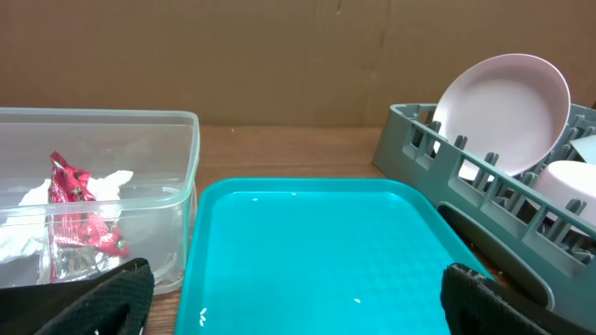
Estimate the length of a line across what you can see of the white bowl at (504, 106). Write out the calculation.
Real size ≈ 15.9 cm
Edge pixels: (458, 78), (559, 136)
Size in pixels = sqrt((559 - 458)^2 + (136 - 78)^2) = 116 px
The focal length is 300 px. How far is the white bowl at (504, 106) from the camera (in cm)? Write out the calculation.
Depth = focal length * real size / size in pixels = 300 * 15.9 / 116 = 41.1 cm
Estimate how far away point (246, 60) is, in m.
0.55
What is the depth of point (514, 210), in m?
0.32
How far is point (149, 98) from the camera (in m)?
0.55
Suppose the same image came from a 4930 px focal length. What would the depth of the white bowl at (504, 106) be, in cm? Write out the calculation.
Depth = focal length * real size / size in pixels = 4930 * 15.9 / 116 = 675.8 cm
